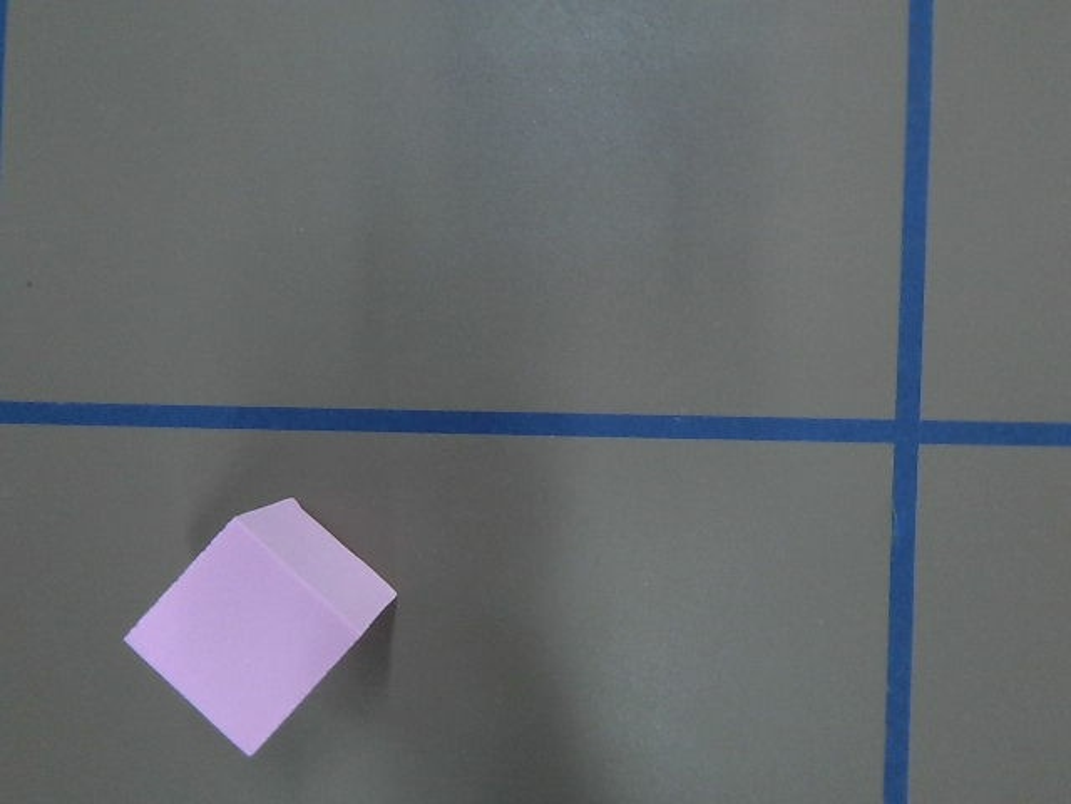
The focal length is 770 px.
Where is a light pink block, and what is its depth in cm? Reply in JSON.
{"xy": [260, 625], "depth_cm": 26.7}
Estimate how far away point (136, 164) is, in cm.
34.5
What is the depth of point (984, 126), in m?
0.33
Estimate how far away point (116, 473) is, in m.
0.35
